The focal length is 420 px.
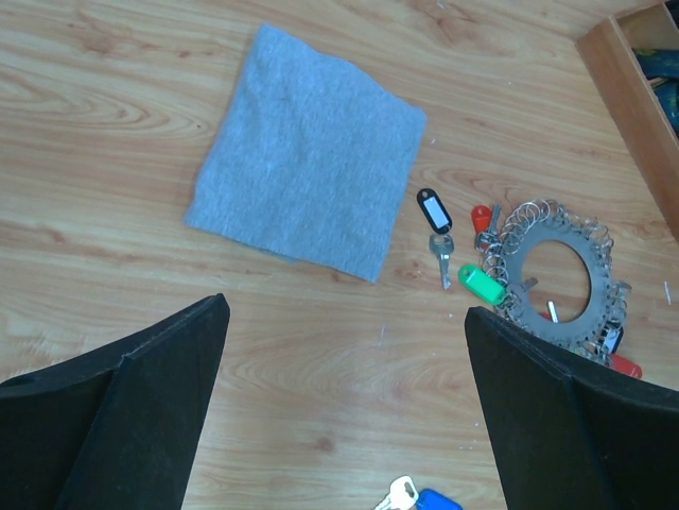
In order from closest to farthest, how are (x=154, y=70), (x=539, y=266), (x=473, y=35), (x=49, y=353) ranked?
(x=49, y=353), (x=154, y=70), (x=539, y=266), (x=473, y=35)

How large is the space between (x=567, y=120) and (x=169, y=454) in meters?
0.513

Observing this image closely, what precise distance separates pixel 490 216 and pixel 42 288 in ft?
1.303

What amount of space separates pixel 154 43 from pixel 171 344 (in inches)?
14.10

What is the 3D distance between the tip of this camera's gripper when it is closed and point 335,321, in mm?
218

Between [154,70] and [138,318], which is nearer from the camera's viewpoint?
[138,318]

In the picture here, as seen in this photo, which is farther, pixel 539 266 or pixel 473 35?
pixel 473 35

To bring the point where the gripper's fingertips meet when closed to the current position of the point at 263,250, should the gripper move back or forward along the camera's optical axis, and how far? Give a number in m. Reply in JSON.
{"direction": "forward", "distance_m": 0.207}

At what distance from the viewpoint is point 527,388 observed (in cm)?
9.6

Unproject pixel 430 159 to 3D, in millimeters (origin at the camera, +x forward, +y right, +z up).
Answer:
(415, 84, 99)

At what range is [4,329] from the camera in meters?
0.301

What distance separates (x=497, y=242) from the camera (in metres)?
0.413

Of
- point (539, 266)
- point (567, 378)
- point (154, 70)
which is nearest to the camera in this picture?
point (567, 378)

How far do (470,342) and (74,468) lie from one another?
115 millimetres

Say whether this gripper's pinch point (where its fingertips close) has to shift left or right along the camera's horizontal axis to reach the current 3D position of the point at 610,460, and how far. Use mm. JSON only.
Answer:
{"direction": "right", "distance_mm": 44}

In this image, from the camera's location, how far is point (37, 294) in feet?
1.016

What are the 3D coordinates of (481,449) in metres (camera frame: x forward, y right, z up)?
(0.378, 0.124, -0.176)

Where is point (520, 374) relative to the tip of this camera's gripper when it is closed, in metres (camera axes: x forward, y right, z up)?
(-0.049, 0.043, -0.010)

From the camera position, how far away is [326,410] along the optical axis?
35.0cm

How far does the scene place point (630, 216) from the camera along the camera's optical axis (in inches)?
18.48

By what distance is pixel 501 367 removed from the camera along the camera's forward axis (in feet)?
0.371

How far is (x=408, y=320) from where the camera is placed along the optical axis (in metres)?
0.381

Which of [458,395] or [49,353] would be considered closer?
[49,353]

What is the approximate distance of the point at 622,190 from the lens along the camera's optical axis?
0.472 meters

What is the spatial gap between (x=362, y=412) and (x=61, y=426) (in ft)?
1.038

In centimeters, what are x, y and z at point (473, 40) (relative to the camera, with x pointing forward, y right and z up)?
(45.3, 14.1, 24.0)

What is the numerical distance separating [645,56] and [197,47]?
493 mm
